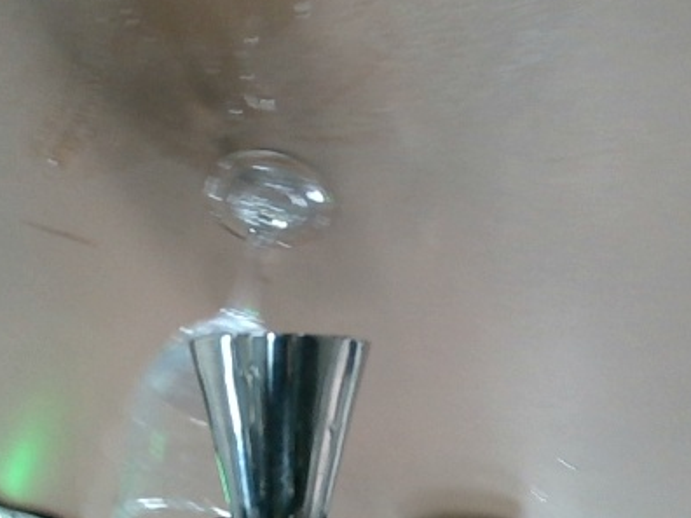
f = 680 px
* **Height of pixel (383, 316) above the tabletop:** 0 millimetres
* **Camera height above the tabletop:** 284 millimetres
